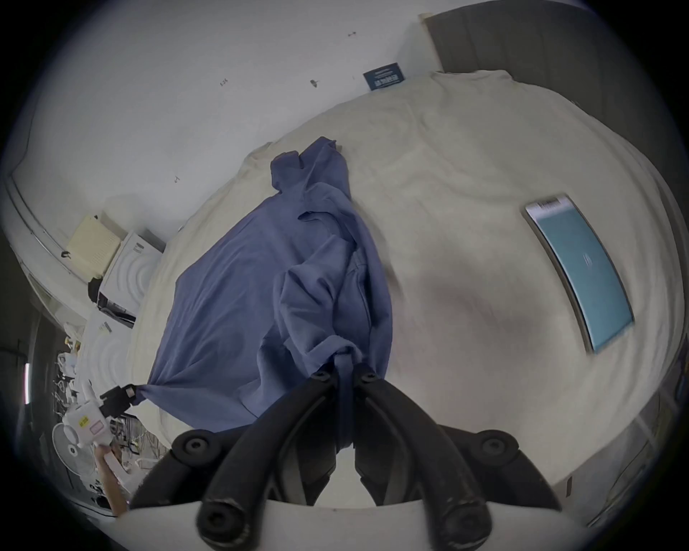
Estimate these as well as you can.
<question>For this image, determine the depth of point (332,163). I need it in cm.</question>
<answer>It's 33.8 centimetres away.</answer>
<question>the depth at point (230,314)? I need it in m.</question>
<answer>Approximately 0.270 metres.</answer>
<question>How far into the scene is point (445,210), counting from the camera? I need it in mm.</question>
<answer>Somewhere near 200 millimetres.</answer>
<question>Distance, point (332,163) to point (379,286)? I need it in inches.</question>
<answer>About 10.8 inches, straight-line.</answer>
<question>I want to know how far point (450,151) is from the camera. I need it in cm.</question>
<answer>Estimated at 23.5 centimetres.</answer>
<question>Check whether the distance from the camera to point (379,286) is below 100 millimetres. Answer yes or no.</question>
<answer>No.</answer>
